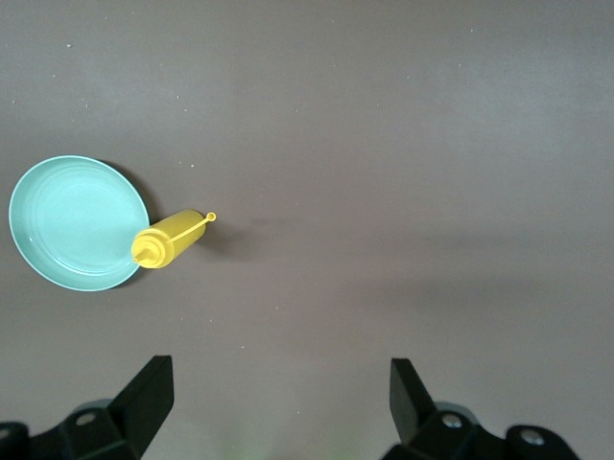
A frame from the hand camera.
Quick one: depth of point (494, 241)? Measure in m. Roughly is fine. Use a full sentence.

Point (494, 241) has a depth from the camera of 0.56m.

Checking: how far is point (363, 314) from my camera right now? Measure in m. Roughly is fine. Use a full sentence.

From where the picture was taken, point (363, 314) is about 0.59m away.

How far would I have to move to get from point (494, 241) to point (169, 120) in a straight line? Measure in m. Roughly is fine. Use a full sentence.

Taking depth into account, point (494, 241) and point (169, 120) are 0.51m apart.

What's the range from the camera to point (278, 413)? Measure in m. Roughly is fine. Use a full sentence.

Along the camera's viewing axis, point (278, 413) is 0.63m out.

i need the depth for point (91, 362)
Measure in m. Roughly is fine. Use a full sentence.

Point (91, 362) lies at roughly 0.60m from the camera.

How far away from the viewer does point (320, 310) sit? Measure in m. Roughly is fine. Use a full sentence.

The distance between the lens and point (320, 310) is 0.58m.

